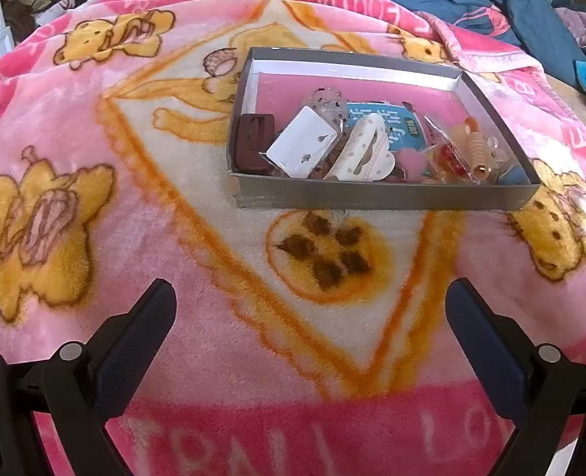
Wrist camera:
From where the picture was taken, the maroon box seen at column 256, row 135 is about 29 centimetres away.
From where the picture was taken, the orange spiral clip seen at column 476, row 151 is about 27 centimetres away.
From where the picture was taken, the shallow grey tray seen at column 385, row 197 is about 26 centimetres away.
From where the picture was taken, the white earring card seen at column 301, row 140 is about 27 centimetres away.
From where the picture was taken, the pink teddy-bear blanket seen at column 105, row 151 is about 29 centimetres away.
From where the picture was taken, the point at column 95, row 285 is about 21 centimetres away.
